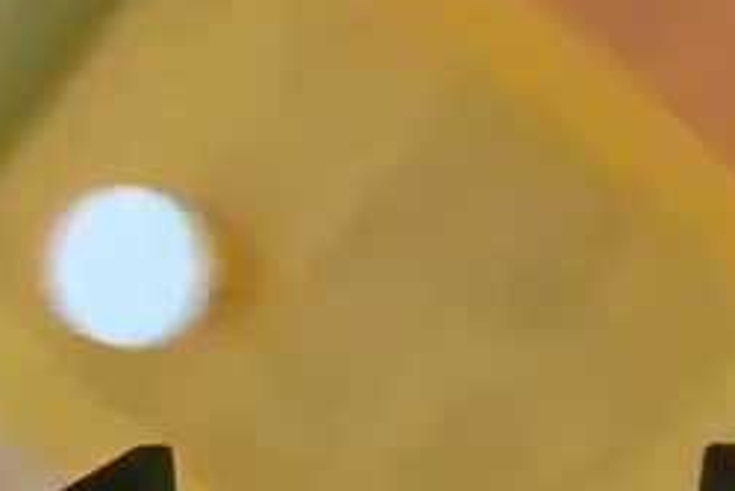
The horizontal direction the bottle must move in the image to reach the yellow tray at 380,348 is right.
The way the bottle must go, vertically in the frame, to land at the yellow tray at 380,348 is down.
